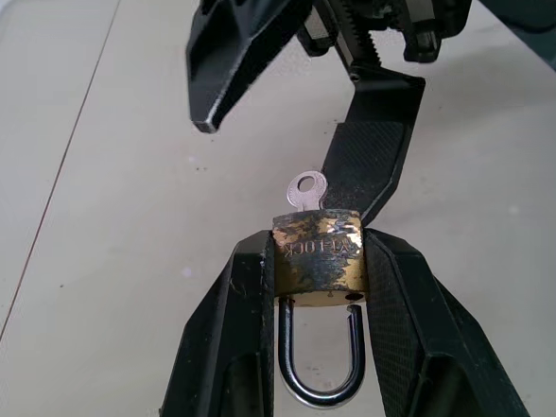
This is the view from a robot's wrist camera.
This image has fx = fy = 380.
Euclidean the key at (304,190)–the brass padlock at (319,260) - 2.6 cm
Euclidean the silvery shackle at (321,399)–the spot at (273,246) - 3.7 cm
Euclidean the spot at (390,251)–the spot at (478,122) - 21.2 cm
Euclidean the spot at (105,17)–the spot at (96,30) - 2.8 cm
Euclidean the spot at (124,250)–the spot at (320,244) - 16.5 cm
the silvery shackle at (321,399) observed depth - 7.9 cm
